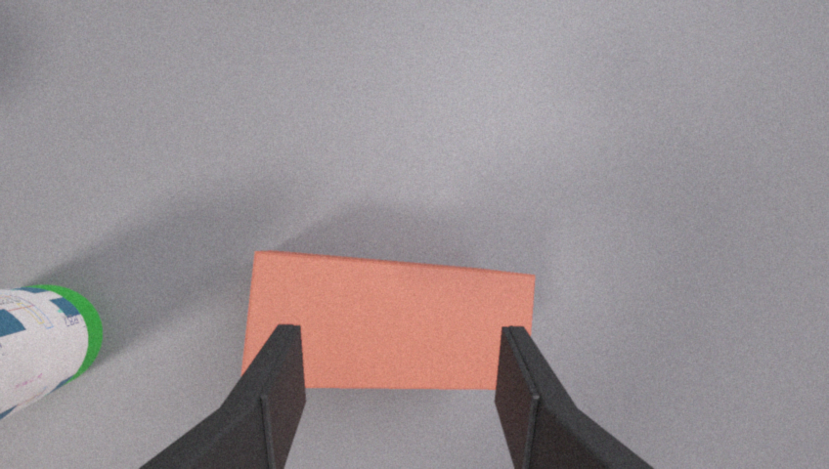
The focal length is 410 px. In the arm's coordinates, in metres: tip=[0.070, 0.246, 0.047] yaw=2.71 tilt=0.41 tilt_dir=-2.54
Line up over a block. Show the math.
Block: at (387, 319)
Going straight down, the gripper lands at: (365, 317)
Offset right in the image ~ 0.009 m
Offset up in the image ~ -0.001 m
Image right, in the arm's axes = (cos(yaw), sin(yaw)) = (cos(2.71), sin(2.71)) = (-0.908, 0.418)
Image up, in the arm's axes = (-sin(yaw), cos(yaw)) = (-0.418, -0.908)
Move = offset right * image right + offset up * image up = 0.009 * (-0.908, 0.418) + (-0.001) * (-0.418, -0.908) = (-0.008, 0.005) m
Goal = tip + move = (0.070, 0.246) + (-0.008, 0.005) = (0.062, 0.251) m
Length of the move = sqrt((-0.008)**2 + 0.005**2) = 0.009 m
Lined up already (within 0.02 m)? 0.009 < 0.02, so yes
